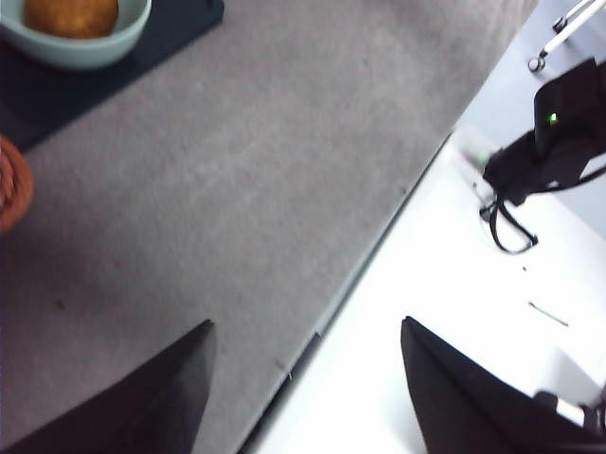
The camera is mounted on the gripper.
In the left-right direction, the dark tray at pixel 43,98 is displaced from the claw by 0.205 m to the left.
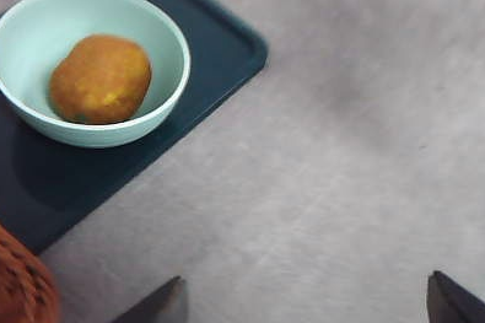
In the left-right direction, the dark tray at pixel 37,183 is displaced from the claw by 0.178 m to the left.
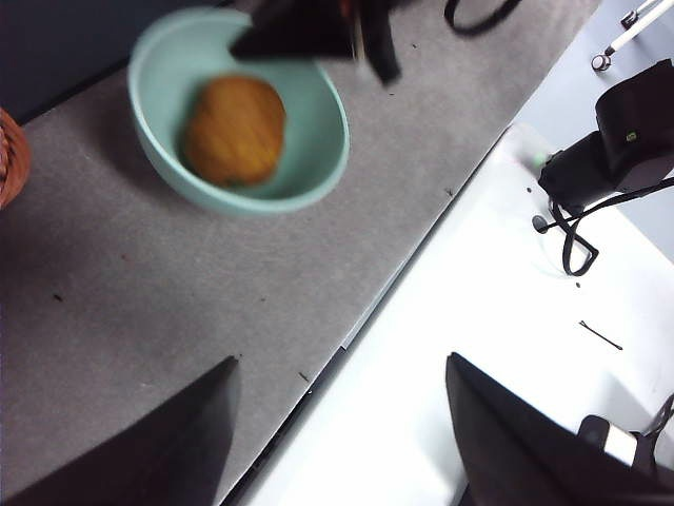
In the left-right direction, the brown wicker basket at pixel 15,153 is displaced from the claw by 0.164 m to the left.
